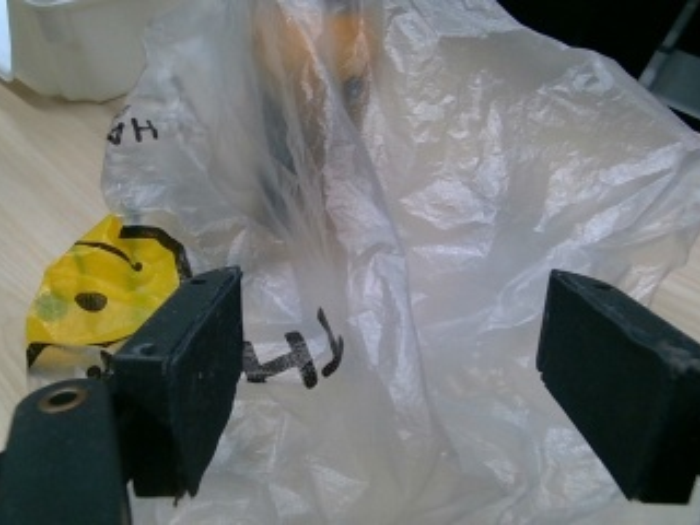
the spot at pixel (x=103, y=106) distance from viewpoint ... 0.36 m
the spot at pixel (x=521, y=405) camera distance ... 0.21 m
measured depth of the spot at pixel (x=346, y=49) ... 0.19 m
